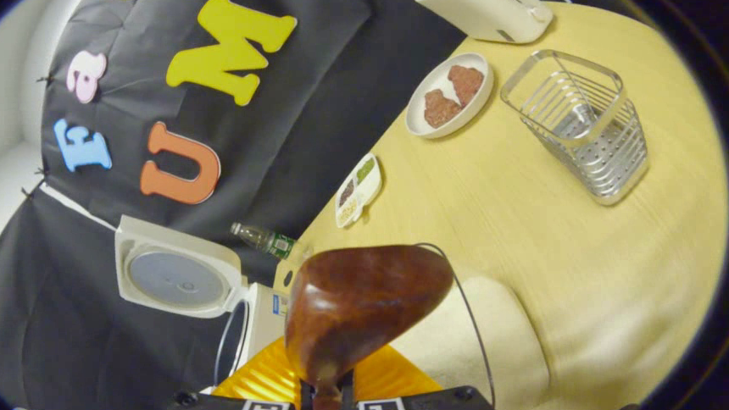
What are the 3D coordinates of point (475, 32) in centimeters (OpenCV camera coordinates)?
(22.9, -37.0, 38.8)

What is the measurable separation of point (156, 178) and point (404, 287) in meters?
0.979

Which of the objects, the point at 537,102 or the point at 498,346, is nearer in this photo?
the point at 498,346

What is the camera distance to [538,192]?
236 millimetres

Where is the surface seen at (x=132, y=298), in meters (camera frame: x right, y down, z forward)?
(-0.460, 0.215, 0.372)

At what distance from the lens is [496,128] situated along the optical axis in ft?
1.069

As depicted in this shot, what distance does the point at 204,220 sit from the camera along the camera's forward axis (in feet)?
2.747

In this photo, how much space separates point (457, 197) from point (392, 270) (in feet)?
0.992

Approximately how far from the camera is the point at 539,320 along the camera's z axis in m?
0.174

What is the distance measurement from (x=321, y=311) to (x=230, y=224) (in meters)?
0.929

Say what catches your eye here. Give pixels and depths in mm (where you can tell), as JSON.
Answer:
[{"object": "wire chopstick holder", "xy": [579, 124]}, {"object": "plate", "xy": [449, 94], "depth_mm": 443}]

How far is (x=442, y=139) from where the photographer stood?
0.432 metres

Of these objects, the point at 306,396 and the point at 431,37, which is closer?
the point at 306,396

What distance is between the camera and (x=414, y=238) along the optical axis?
38.3 cm

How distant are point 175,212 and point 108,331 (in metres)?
0.738

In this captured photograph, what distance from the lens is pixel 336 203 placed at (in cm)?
66.9

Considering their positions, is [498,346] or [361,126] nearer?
[498,346]

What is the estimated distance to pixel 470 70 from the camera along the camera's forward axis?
0.409 m
